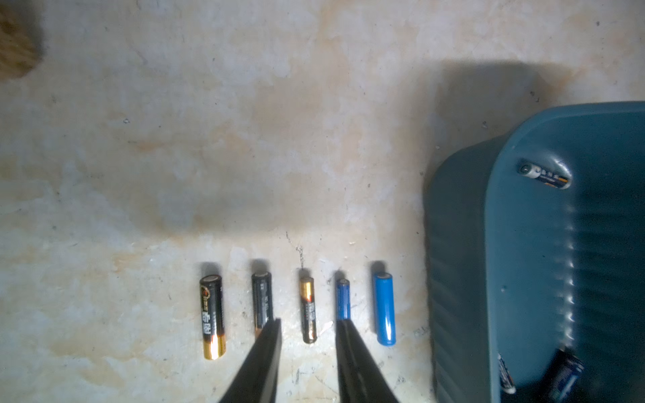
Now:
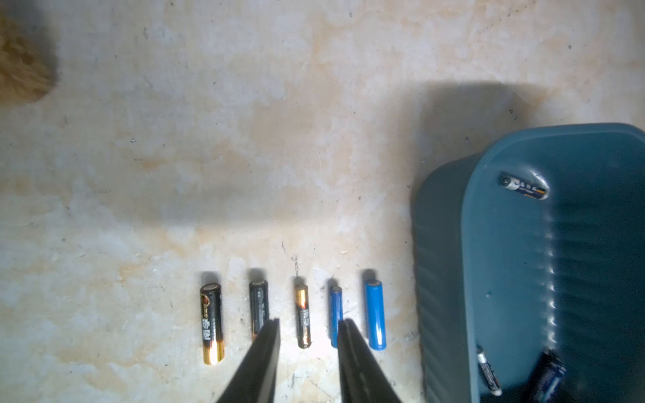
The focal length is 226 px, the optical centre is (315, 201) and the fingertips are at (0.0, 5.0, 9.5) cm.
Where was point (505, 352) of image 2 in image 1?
[518, 348]
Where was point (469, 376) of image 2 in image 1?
[489, 376]
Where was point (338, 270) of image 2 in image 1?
[345, 262]
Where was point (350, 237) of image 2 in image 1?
[359, 227]
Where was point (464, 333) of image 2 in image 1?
[485, 332]
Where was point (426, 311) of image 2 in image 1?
[439, 306]
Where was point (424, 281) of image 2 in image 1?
[438, 275]
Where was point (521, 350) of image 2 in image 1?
[536, 346]
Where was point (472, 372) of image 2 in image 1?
[493, 372]
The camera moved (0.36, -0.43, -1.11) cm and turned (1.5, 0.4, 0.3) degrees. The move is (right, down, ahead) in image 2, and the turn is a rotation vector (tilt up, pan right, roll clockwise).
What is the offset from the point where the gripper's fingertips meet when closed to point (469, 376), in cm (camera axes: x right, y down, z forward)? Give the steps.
Match in image 1: (489, 376)
Lens distortion: small
With the camera's turn undone = (489, 376) rotated by (-1.5, -0.4, -0.3) degrees = (491, 384)
Shift in x = 491 - 469 = 22 px
Pixels from centre = 491 - 315 = 176 px
Depth = (focal length * move right - pixels from centre * move ahead) / shift = (226 * 0.36 - 176 * (-1.11)) / 22 = (81.36 - (-195.36)) / 22 = 276.72 / 22 = 12.6 cm
Right of the camera: about 8.7 cm
Down from the camera: about 9.2 cm
Offset = (right, down, depth) - fingertips = (8.7, 9.2, 12.6) - (0.0, 5.0, 9.5) = (8.7, 4.2, 3.1) cm
Is that point where the fingertips would close? no
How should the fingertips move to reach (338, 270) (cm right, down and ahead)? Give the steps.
Match in image 1: (345, 262)
Lens distortion: small
With the camera's turn undone = (345, 262) rotated by (-1.5, -0.4, -0.3) degrees = (344, 268)
Shift in x = 344 - 338 = 6 px, too small to triangulate
Depth: about 18.0 cm
Right of the camera: about 1.8 cm
Down from the camera: about 5.2 cm
Offset = (right, down, depth) - fingertips = (1.8, 5.2, 18.0) - (0.0, 5.0, 9.5) = (1.8, 0.2, 8.5) cm
Is that point where the fingertips would close? no
